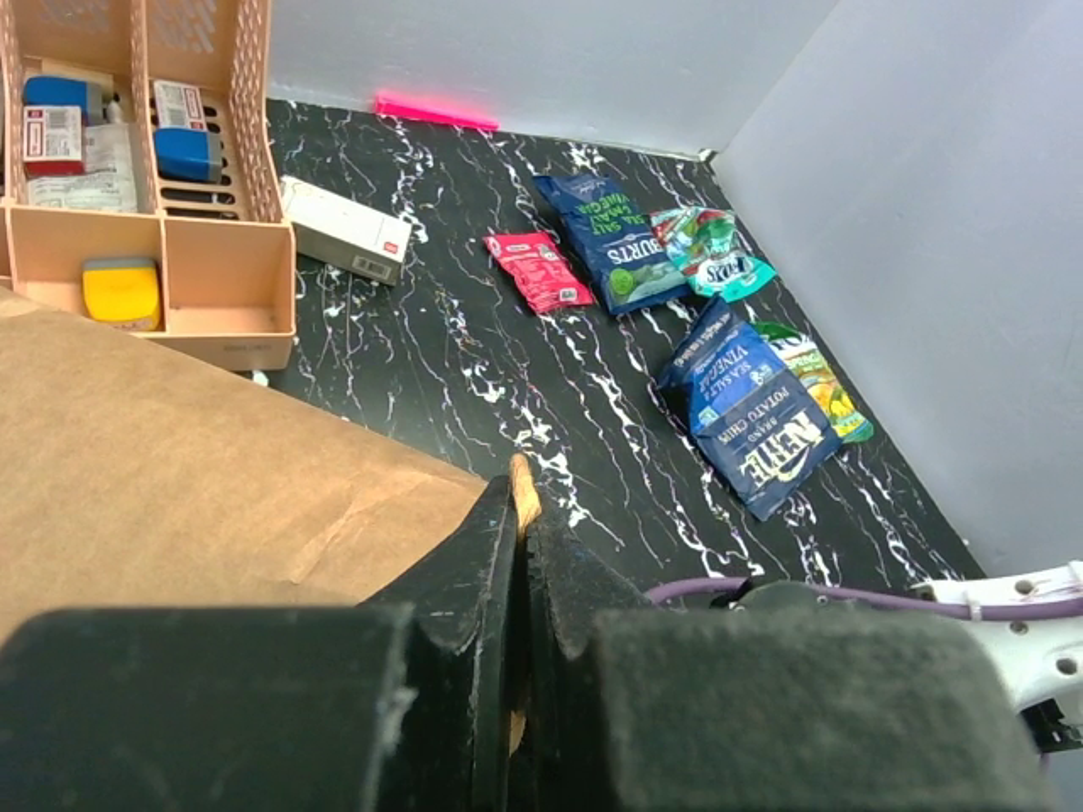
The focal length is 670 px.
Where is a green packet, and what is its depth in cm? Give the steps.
Position in the image: (791, 345)
Edge pixels: (775, 323), (866, 439)
Size in the image = √((866 - 775)² + (439 - 323)²) = 147 px
Physical size ≈ 17.0 cm
Depth = focal length × physical size / size in the image = 670 × 17.0 / 147 = 77.5 cm
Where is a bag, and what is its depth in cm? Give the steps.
Position in the image: (747, 410)
Edge pixels: (685, 337), (803, 479)
Size in the image = √((803 - 685)² + (479 - 337)²) = 185 px
Physical size ≈ 18.4 cm
Depth = focal length × physical size / size in the image = 670 × 18.4 / 185 = 66.6 cm
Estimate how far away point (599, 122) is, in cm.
91.1
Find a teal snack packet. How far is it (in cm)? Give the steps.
Position in the image: (698, 235)
Edge pixels: (680, 209), (745, 295)
Size in the image = √((745 - 680)² + (295 - 209)²) = 108 px
Physical size ≈ 13.6 cm
Depth = focal length × physical size / size in the image = 670 × 13.6 / 108 = 84.4 cm
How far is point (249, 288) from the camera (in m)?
0.500
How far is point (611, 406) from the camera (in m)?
0.637
